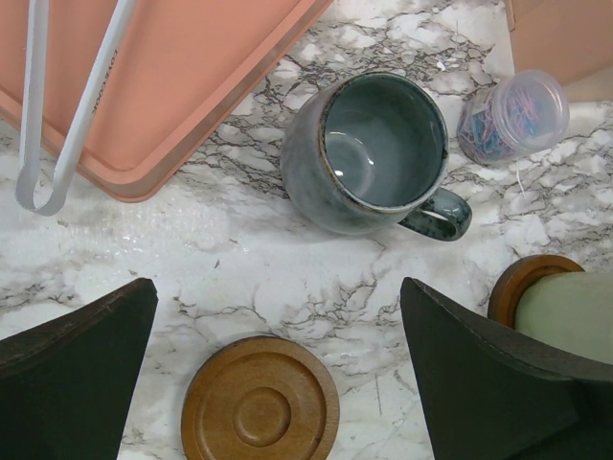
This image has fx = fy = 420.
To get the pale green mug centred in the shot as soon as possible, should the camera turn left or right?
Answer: Right.
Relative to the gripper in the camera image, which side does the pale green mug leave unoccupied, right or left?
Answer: Left.
